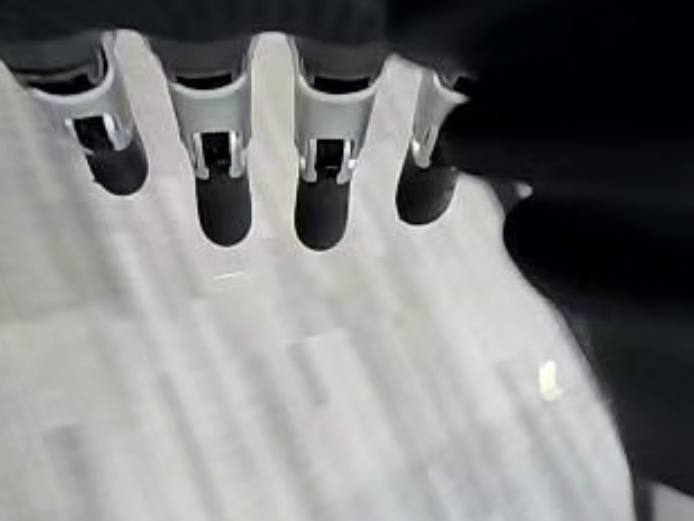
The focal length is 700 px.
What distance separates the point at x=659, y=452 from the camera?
7.2 centimeters.
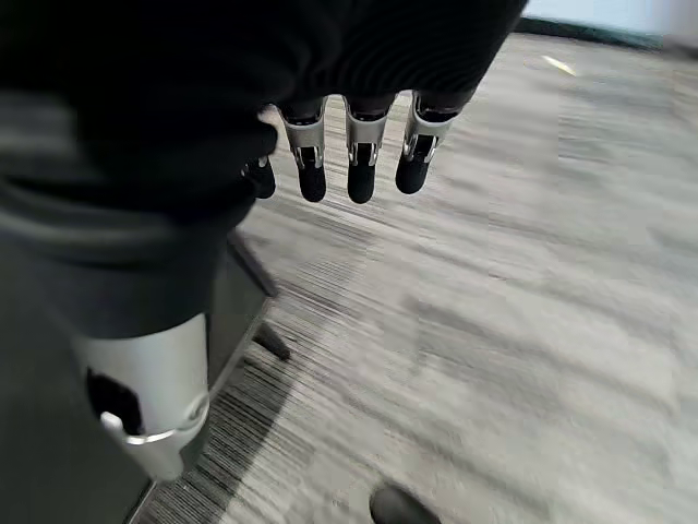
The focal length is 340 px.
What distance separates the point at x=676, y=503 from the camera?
45.7 centimeters.
